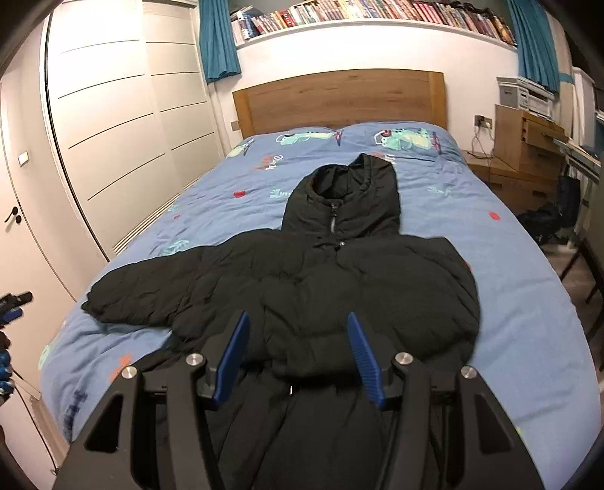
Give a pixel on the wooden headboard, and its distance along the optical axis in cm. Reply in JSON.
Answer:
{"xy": [339, 100], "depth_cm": 134.5}

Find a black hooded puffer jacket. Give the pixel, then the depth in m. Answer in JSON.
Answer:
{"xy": [321, 279], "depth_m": 0.314}

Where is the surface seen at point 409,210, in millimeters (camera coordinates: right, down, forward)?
(297, -117, 569)

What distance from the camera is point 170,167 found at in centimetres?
130.5

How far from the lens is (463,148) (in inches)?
50.72

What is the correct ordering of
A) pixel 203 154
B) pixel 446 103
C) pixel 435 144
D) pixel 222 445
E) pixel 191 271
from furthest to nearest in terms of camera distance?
pixel 203 154
pixel 446 103
pixel 435 144
pixel 191 271
pixel 222 445

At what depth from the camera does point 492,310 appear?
0.283 m

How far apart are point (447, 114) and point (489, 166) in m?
0.504

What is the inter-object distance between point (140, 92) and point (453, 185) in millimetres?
1708

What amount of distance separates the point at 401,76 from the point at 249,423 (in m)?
1.800

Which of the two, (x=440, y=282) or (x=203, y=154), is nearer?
(x=440, y=282)

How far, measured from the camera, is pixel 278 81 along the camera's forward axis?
1.355 meters

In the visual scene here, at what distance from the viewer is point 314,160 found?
101.6 centimetres

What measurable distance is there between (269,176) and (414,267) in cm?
79.1

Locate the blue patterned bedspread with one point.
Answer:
(520, 294)

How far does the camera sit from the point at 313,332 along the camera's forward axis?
0.842 ft

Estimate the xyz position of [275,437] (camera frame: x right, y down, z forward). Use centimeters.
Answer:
(-2.5, 19.0, 18.4)

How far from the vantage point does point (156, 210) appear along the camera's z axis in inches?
48.78

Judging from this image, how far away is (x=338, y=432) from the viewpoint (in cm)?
17.3

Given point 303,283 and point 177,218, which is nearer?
point 303,283
